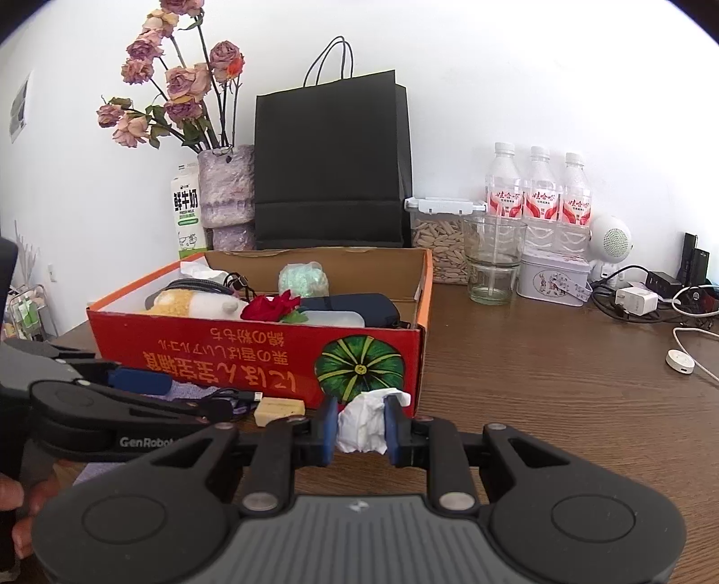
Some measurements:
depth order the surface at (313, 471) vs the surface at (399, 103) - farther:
The surface at (399, 103).
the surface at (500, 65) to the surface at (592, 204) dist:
11 in.
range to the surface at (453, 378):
11 in.
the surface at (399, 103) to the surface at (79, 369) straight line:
19 in.
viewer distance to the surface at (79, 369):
6 in.
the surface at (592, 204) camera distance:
18 in.
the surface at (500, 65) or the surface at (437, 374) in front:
The surface at (437, 374).
